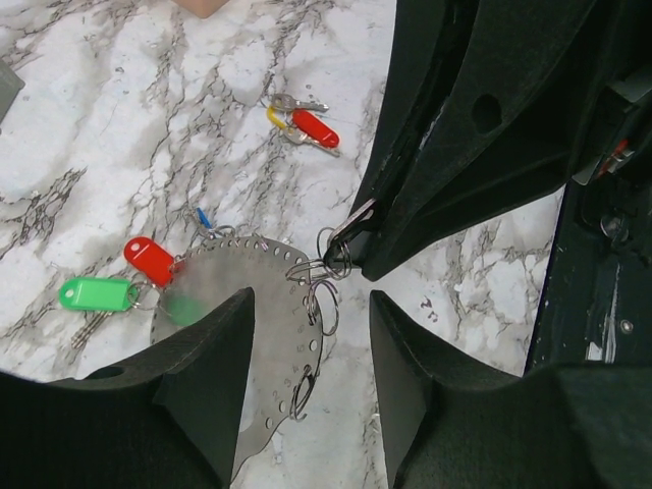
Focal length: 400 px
If the green key at x=83, y=292 started tipping sideways toward the red key at x=304, y=119, which side of the green key at x=83, y=292, left or right as the camera sees it, would need a brace? Answer: Right
To guide a person at the camera from the green key at x=83, y=292 to the red key at x=304, y=119, do I say go left or right? Answer: Right
